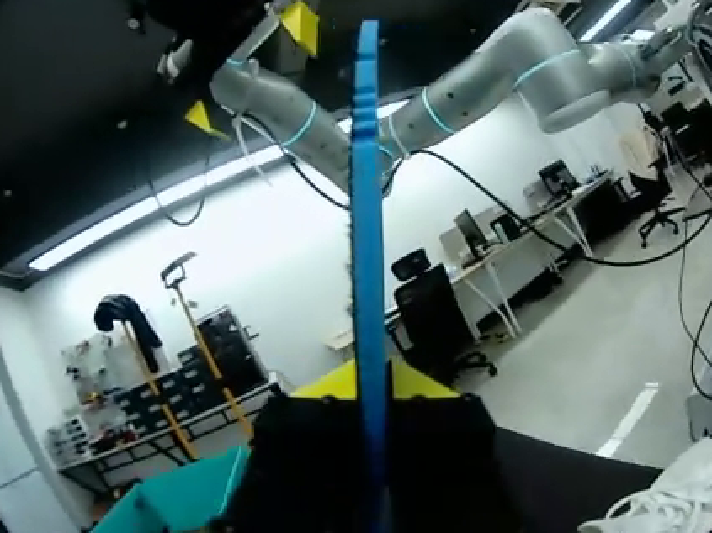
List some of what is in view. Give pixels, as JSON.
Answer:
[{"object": "insole", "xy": [366, 347]}]

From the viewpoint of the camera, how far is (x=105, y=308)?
206.6 centimetres

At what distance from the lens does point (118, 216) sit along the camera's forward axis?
2.712m

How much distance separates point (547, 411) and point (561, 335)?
3.097ft

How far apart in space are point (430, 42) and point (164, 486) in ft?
16.006

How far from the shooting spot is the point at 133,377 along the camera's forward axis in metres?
2.568

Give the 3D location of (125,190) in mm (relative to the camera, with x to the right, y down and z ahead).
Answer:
(-2167, -655, 2755)

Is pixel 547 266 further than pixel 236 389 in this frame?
Yes

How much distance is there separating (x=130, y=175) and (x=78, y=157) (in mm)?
643

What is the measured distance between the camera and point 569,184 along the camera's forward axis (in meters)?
3.686

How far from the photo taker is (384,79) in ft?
11.829

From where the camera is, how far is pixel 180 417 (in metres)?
2.412

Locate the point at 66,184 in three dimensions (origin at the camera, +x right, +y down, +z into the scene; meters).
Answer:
(-2.823, -0.713, 2.513)

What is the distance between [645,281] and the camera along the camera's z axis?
2057 mm

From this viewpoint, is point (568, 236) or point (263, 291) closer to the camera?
point (263, 291)

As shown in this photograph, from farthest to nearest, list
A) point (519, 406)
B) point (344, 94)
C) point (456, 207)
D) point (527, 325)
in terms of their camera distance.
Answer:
point (456, 207)
point (344, 94)
point (527, 325)
point (519, 406)

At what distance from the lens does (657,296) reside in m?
1.748

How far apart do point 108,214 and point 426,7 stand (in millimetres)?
3938
